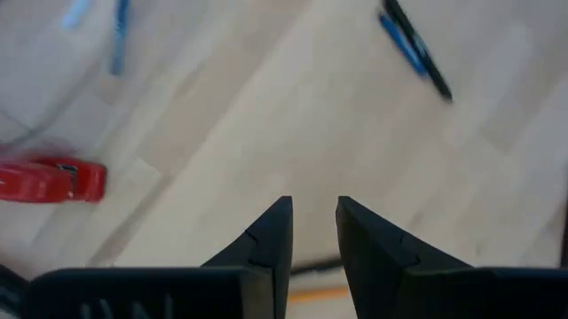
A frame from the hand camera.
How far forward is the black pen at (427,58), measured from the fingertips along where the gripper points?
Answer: Something like 23.8 centimeters.
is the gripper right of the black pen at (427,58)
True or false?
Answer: false
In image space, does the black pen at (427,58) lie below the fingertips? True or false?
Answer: False.
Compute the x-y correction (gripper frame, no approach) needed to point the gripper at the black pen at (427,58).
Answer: You'd move 14.4 centimeters right and 5.5 centimeters up.
